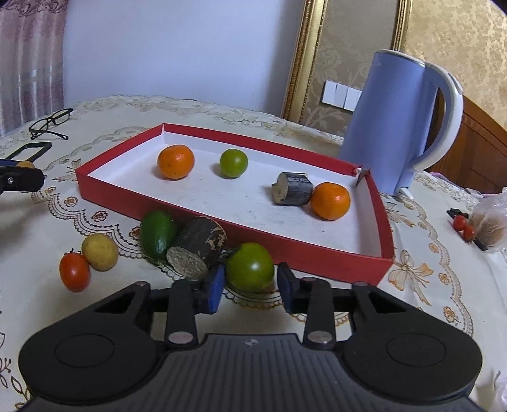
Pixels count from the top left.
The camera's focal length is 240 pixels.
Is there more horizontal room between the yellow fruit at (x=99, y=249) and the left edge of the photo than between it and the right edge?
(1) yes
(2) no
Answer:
2
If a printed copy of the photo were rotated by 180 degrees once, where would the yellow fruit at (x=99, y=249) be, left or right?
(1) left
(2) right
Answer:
2
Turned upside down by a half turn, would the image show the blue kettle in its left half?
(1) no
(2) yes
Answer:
2
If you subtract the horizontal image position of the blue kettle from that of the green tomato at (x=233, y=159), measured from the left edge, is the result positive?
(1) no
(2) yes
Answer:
1
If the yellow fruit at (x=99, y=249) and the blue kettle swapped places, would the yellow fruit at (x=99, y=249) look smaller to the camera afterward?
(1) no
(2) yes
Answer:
2
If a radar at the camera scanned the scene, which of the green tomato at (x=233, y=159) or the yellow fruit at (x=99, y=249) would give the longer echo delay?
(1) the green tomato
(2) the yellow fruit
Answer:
1
